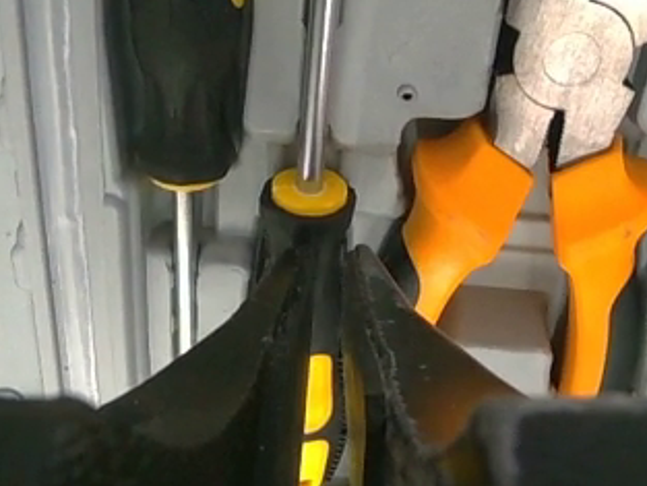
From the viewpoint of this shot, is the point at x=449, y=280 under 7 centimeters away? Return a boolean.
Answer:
False
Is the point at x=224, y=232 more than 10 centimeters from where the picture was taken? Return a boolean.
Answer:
True
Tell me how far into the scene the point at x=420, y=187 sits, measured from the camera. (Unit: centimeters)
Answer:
Approximately 14.7 centimeters.
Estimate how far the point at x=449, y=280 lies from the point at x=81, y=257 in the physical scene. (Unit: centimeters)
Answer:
Around 7.0 centimeters, point to point.
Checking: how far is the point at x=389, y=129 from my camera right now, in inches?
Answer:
Somewhere near 5.6 inches.
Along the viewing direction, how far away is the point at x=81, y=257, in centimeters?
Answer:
It's 15.6 centimeters away.
